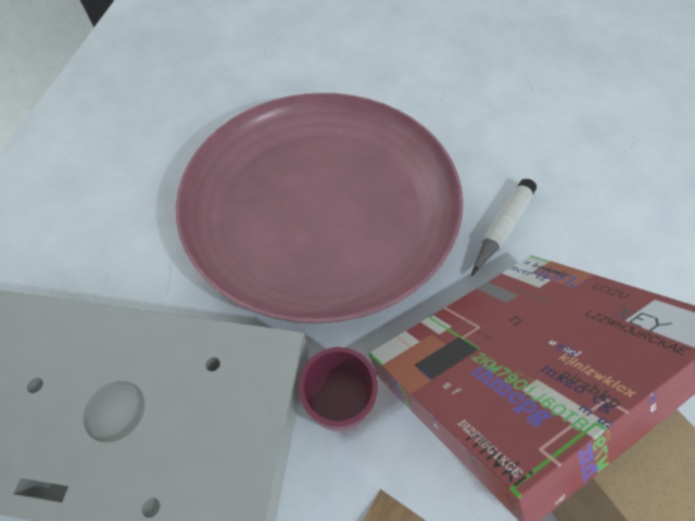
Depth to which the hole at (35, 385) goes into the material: 0.6 cm
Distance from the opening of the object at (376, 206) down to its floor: 2.4 cm
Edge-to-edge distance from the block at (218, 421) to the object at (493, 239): 13.6 cm
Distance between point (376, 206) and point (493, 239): 10.0 cm
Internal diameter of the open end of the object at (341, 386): 4.2 cm
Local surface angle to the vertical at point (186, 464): 90 deg
